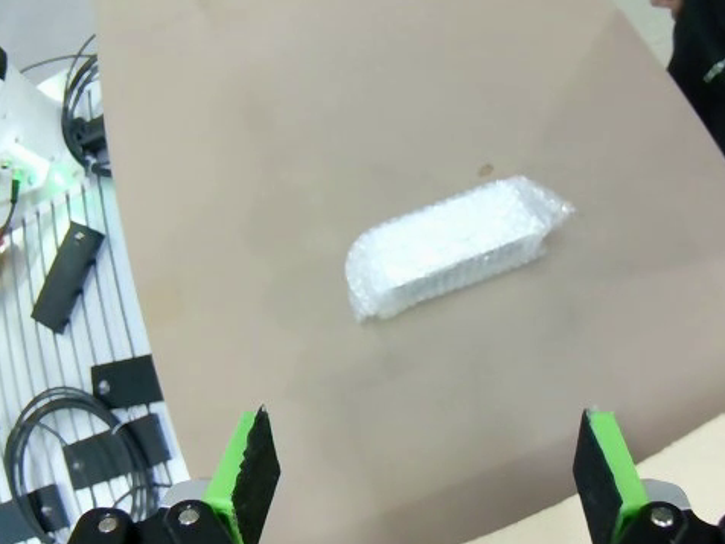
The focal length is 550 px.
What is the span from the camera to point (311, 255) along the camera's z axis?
1.649ft

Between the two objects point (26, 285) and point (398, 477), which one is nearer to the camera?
point (398, 477)

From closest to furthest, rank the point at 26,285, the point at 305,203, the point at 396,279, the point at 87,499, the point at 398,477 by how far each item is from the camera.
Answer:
the point at 396,279 < the point at 398,477 < the point at 305,203 < the point at 87,499 < the point at 26,285

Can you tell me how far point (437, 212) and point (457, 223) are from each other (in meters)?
0.017

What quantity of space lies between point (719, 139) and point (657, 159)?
20.8cm

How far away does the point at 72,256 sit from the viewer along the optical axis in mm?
691

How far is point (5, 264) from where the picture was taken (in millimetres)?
729

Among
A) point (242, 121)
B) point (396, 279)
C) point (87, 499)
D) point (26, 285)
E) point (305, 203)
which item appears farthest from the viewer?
point (26, 285)

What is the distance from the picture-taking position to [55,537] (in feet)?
1.919

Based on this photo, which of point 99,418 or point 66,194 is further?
point 66,194

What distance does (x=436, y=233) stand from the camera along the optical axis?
41.0cm

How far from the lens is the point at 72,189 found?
73.6 cm

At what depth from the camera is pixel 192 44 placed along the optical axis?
59.9 cm

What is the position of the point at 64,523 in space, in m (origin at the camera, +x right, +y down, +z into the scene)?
(-0.390, 0.324, 0.593)

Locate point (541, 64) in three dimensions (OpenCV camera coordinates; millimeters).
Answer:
(185, -216, 528)

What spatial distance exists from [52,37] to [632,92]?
86.74 inches

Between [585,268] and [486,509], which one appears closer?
[486,509]

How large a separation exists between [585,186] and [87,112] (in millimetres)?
704

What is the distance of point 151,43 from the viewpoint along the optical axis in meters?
0.612

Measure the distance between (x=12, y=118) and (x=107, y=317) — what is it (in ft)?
1.022

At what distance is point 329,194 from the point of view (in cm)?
51.7

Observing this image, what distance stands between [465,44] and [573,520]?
0.466 metres

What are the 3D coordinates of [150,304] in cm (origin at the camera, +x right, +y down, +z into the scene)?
(-20.8, 3.1, 51.3)
